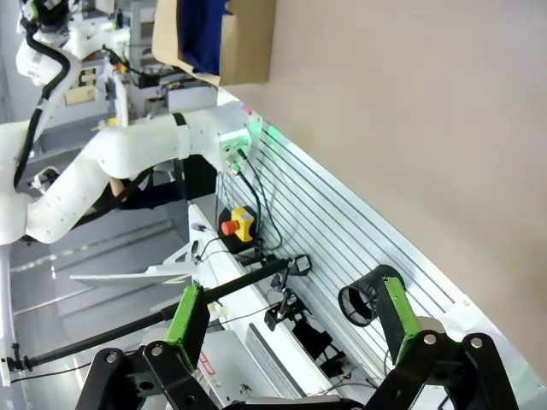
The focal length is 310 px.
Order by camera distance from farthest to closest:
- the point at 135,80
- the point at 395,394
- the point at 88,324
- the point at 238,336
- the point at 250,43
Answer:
the point at 88,324, the point at 135,80, the point at 238,336, the point at 250,43, the point at 395,394

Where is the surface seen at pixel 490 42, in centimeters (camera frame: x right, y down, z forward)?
(18.2, -14.2, 18.7)

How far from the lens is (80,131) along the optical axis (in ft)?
13.406

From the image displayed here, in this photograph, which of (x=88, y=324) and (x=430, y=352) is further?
(x=88, y=324)

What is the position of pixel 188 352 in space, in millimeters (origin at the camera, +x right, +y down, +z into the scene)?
(-31, 52, 103)

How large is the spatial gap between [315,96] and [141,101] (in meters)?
2.207

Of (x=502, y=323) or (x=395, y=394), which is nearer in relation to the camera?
(x=395, y=394)

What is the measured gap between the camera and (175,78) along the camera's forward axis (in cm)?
214.9

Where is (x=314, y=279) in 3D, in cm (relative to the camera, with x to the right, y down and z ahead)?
(10.4, 17.1, 76.0)

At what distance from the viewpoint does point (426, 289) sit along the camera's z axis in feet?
1.581

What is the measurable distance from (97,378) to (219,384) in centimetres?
94.9

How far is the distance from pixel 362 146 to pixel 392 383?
1.019ft

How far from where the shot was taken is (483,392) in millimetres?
65

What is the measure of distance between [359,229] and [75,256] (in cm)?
377.5

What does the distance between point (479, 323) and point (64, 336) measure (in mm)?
3397

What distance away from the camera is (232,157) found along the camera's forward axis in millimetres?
814

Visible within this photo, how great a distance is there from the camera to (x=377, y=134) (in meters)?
0.327

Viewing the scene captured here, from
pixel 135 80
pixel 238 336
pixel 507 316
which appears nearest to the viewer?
pixel 507 316

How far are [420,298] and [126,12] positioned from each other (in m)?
2.375

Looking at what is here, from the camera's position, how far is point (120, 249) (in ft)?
11.942

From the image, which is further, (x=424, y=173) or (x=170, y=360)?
(x=424, y=173)

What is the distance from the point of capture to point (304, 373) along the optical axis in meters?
0.739

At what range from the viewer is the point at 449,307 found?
44.4 centimetres
